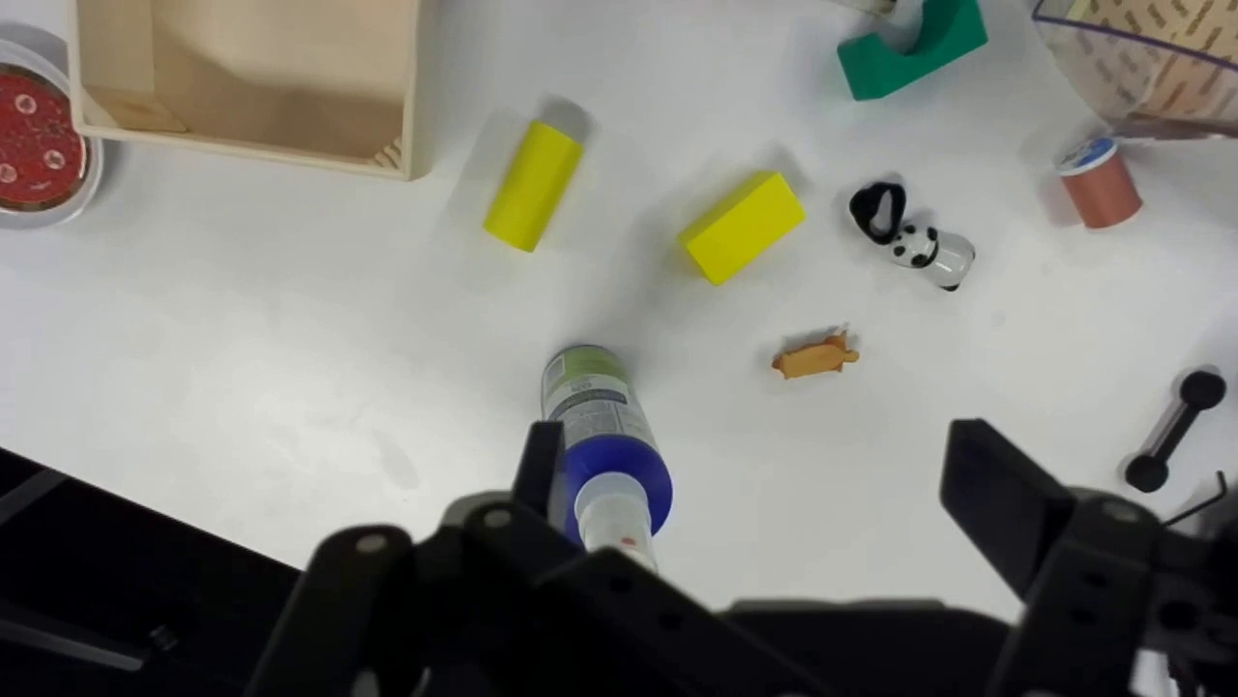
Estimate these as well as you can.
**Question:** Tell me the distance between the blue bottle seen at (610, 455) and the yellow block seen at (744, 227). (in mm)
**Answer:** Around 156mm

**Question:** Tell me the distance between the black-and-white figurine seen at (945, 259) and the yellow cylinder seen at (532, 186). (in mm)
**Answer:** Around 232mm

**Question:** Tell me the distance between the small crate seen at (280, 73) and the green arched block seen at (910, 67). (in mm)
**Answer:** Around 302mm

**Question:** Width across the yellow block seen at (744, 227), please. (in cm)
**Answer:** Around 3cm

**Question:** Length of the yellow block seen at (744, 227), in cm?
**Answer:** Around 6cm

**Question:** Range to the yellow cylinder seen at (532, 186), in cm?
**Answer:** Around 34cm

